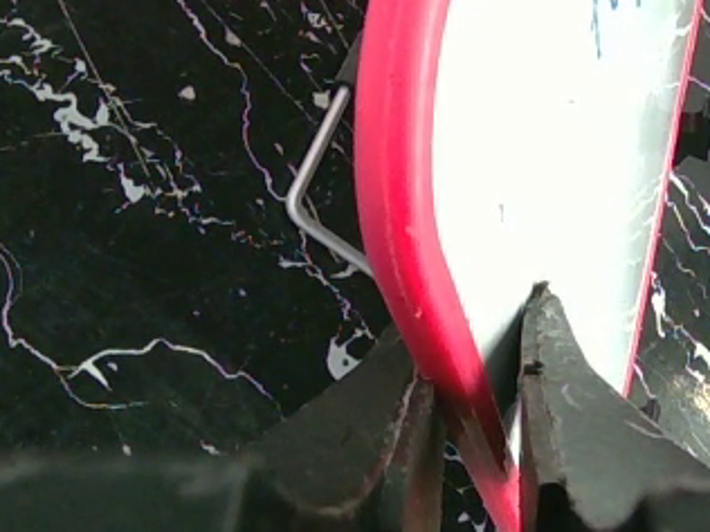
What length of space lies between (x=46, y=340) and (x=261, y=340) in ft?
0.20

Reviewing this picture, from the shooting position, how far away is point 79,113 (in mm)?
258

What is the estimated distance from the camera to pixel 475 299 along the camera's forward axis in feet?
0.36

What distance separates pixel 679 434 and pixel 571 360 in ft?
0.97

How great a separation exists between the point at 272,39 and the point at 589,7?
6.55 inches

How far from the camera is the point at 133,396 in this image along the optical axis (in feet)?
0.83

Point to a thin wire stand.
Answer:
(299, 198)

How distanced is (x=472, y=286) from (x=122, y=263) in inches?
6.59

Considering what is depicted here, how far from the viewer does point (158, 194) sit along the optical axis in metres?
0.27

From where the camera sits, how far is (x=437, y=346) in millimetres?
99

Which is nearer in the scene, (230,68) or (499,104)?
(499,104)

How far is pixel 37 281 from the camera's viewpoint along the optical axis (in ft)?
0.80

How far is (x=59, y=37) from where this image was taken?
25.9 cm

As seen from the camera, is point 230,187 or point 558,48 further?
point 230,187

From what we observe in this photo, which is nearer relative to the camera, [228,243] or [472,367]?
[472,367]

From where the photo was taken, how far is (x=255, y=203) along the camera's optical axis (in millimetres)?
284

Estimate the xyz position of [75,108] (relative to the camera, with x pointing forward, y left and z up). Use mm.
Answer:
(258, 78, 45)

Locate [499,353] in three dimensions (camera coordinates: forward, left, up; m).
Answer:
(0.122, -0.020, -0.012)
